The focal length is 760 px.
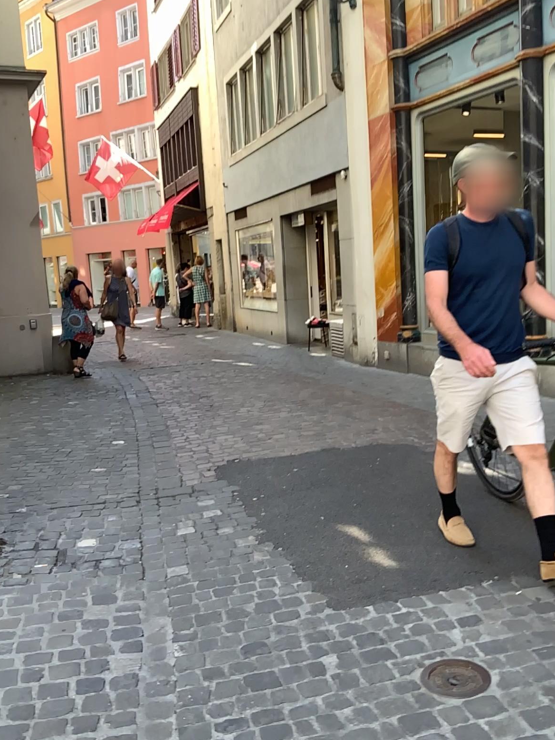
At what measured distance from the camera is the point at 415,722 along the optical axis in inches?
82.8

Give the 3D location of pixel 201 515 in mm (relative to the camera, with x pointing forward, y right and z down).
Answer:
(4034, -404, 773)

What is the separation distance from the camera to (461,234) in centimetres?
300

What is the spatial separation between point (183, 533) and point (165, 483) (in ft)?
3.21

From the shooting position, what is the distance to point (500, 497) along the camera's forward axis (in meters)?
3.88

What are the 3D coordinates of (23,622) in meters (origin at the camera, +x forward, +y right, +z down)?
(2.86, -0.95, 0.95)

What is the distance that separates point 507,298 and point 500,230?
275 millimetres

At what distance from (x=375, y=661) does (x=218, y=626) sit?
0.62 meters

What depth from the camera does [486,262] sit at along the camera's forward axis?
9.92 feet

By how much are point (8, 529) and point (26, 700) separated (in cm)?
167

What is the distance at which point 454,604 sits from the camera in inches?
109

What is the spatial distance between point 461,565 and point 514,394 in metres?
0.73

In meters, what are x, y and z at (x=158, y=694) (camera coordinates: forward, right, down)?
(2.36, -0.37, 1.00)

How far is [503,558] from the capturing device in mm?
3127

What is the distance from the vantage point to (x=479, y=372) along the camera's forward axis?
275 centimetres

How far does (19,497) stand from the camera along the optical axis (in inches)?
177

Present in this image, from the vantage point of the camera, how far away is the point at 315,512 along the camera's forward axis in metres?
3.93
